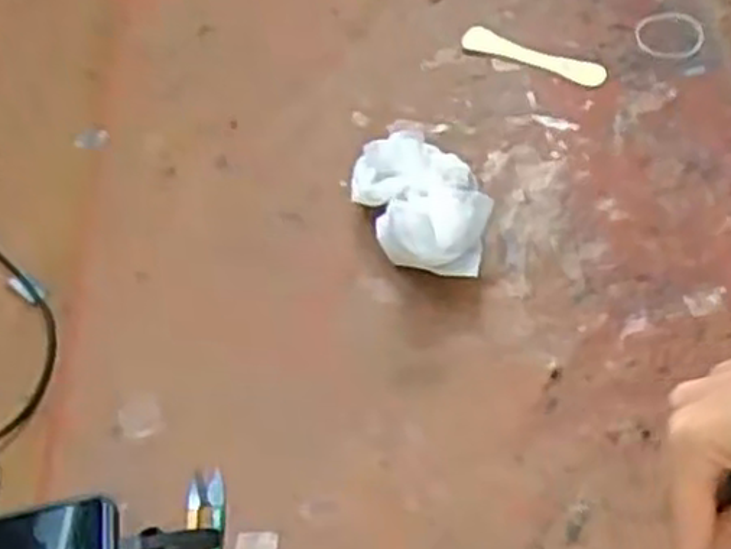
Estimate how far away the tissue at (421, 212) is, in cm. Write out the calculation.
Edges: (419, 133), (419, 271)
Physical size ≈ 10.7 cm
Size in the image = 271 − 133 = 138 px
Focal length ≈ 1010 px
Depth = focal length × physical size / size in the image = 1010 × 10.7 / 138 = 78.3 cm
